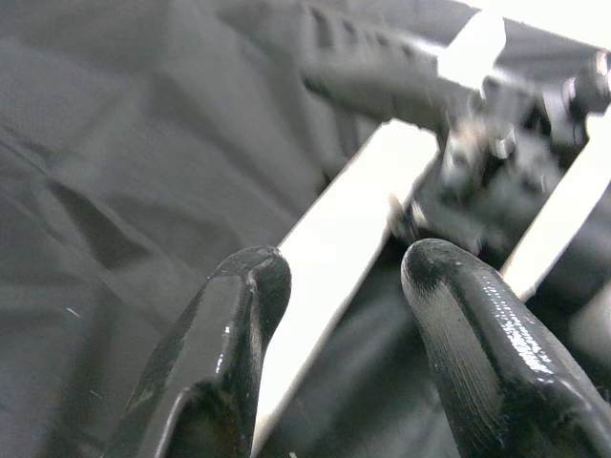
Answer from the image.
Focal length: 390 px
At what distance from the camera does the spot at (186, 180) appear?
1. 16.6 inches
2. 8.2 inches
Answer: 2
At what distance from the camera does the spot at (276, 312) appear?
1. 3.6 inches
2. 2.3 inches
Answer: 1
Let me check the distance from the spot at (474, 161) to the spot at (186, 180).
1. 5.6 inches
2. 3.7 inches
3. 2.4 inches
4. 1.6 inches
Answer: 1
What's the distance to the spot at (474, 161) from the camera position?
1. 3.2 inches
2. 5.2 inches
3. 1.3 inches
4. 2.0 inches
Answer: 2
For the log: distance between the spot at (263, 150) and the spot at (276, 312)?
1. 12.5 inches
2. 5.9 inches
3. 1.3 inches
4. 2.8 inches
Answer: 2
